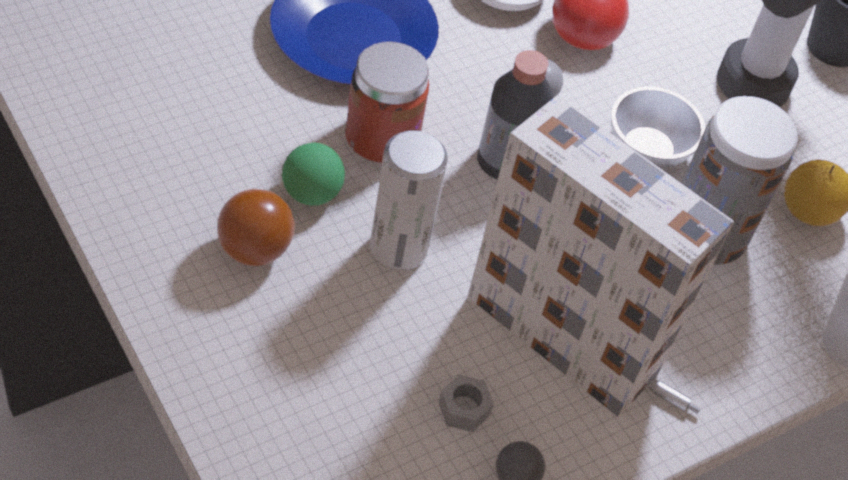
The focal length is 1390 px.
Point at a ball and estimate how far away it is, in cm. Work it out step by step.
Location: (520, 462)
Opposite edges: (496, 460), (544, 460)
Apparent size = 544 - 496 = 48 px
True size ≈ 3.8 cm
Distance = focal length * true size / apparent size = 1390 * 3.8 / 48 = 110.0 cm
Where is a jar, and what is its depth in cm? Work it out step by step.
Location: (742, 166)
Opposite edges: (692, 157), (771, 198)
Apparent size = sqrt((771 - 692)^2 + (198 - 157)^2) = 89 px
True size ≈ 7.6 cm
Distance = focal length * true size / apparent size = 1390 * 7.6 / 89 = 118.7 cm
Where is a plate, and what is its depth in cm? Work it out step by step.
Location: (349, 30)
Opposite edges: (277, 42), (436, 42)
Apparent size = 436 - 277 = 159 px
True size ≈ 15.8 cm
Distance = focal length * true size / apparent size = 1390 * 15.8 / 159 = 138.1 cm
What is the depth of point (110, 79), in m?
1.329
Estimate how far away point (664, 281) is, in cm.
102.9
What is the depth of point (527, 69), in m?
1.220
